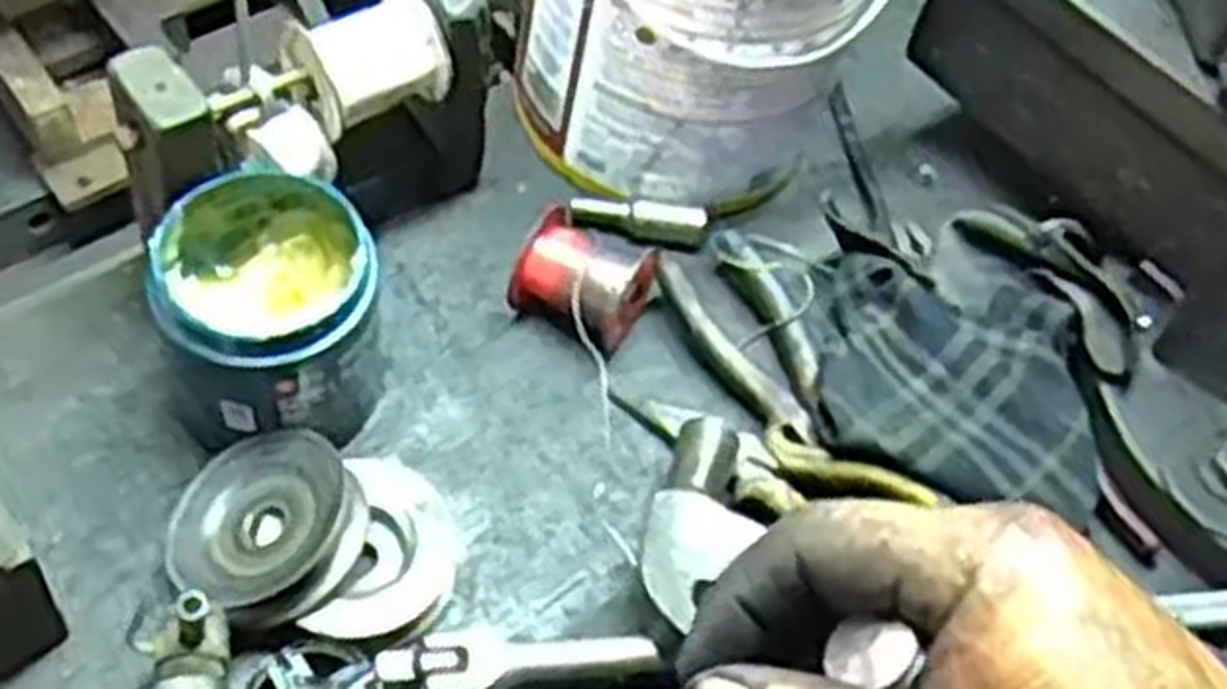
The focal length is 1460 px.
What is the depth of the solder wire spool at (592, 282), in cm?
69.5
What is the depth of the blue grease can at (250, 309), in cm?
63.1
